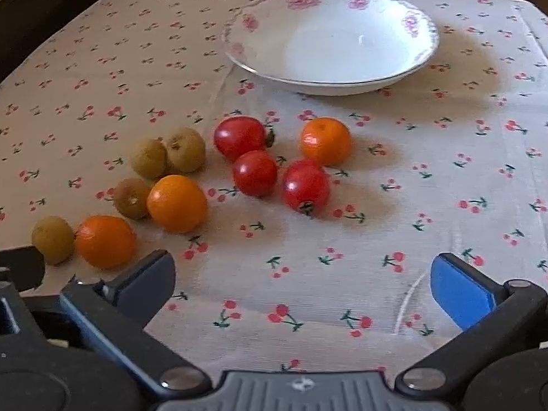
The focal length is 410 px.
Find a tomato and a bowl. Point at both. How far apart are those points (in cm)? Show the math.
Tomato: pixel (305, 186), depth: about 23.8 cm
Bowl: pixel (421, 25), depth: about 35.2 cm
Gap across the image: about 17.4 cm
Depth gap = 35.2 - 23.8 = 11.4 cm
Distance = sqrt(gap across the image^2 + depth gap^2) = sqrt(17.4^2 + 11.4^2) = 20.8 cm
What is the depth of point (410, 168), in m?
0.272
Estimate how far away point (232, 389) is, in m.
0.055
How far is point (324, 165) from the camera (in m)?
0.270
